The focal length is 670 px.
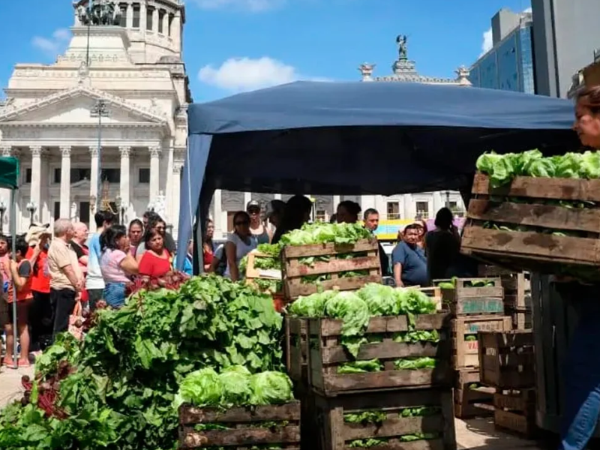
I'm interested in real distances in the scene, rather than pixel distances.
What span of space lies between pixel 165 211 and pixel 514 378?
66.2 m

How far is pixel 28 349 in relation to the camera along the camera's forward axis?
10.2 metres

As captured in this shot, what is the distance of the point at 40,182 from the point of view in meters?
73.9

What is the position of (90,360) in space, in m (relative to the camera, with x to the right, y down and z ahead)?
(-1.41, 0.91, 4.52)

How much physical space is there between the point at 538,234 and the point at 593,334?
569 mm

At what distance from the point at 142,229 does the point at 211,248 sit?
1.21 m

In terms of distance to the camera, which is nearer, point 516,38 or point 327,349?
point 327,349

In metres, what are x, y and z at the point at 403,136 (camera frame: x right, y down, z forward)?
(1.25, -1.06, 7.98)

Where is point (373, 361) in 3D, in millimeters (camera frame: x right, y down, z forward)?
(403, 749, 3645)

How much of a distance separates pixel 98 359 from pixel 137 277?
1510 millimetres

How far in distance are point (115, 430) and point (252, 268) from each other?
215 cm

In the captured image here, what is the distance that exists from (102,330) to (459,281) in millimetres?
3006

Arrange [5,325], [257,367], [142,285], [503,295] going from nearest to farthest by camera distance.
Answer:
1. [257,367]
2. [142,285]
3. [503,295]
4. [5,325]

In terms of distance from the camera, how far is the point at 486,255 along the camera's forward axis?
318cm

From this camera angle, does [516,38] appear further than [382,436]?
Yes

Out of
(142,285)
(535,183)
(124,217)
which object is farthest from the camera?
(124,217)

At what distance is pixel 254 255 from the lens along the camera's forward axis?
234 inches

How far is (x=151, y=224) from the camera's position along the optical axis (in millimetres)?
7787

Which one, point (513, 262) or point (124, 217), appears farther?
point (124, 217)

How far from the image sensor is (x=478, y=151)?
26.0 ft

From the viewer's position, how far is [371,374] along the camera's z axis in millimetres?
3603

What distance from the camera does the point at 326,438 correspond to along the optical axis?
367cm

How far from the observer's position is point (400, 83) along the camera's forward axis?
6.80 metres
